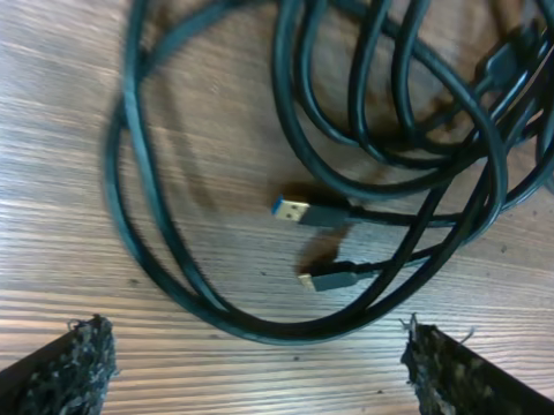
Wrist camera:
Input: Which one is more distant from the lens: the spot at pixel x=322, y=106 or the spot at pixel x=197, y=321?
Output: spot at pixel x=197, y=321
Input: Which one is more distant from the lens: the spot at pixel x=43, y=28 or the spot at pixel x=548, y=363?
Output: spot at pixel x=548, y=363
Input: Which one is more distant from the lens: the spot at pixel x=98, y=159 or the spot at pixel x=383, y=383?
Output: spot at pixel x=383, y=383
Input: From this vantage point, how far off is the spot at pixel x=96, y=78 in centimeters? Just the number.
Output: 11.3
Input: Can you estimate how far the spot at pixel x=383, y=383 is from the spot at pixel x=548, y=363 in centimeters? Just the number.
Output: 20.4
Input: I'm wondering how far the spot at pixel x=98, y=159 is from the spot at pixel x=43, y=28. (in centimeters) Just the number.
Output: 4.1
